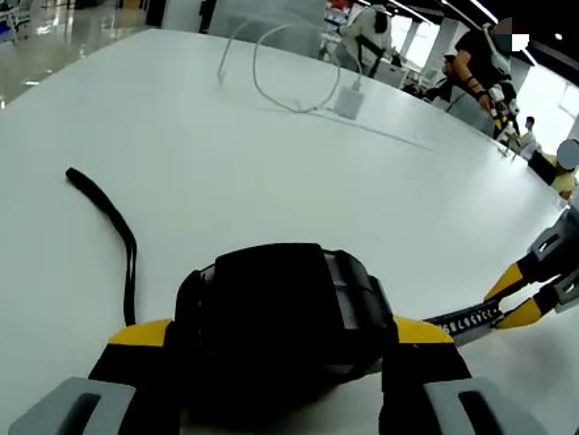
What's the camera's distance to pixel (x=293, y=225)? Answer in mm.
In this image, the depth of pixel (x=293, y=225) is roughly 232 mm.
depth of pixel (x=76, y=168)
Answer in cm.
Relative to the camera, pixel (x=76, y=168) sits at a depth of 19.4 cm.
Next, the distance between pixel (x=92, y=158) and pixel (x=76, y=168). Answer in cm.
Between pixel (x=92, y=158) and pixel (x=76, y=168), the distance is 2.1 cm.
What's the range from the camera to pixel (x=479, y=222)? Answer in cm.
Pixel (x=479, y=222) has a depth from the camera of 35.8 cm.
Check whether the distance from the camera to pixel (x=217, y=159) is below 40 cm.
yes
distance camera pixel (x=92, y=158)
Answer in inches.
Pixel (x=92, y=158) appears at a camera distance of 8.3 in.
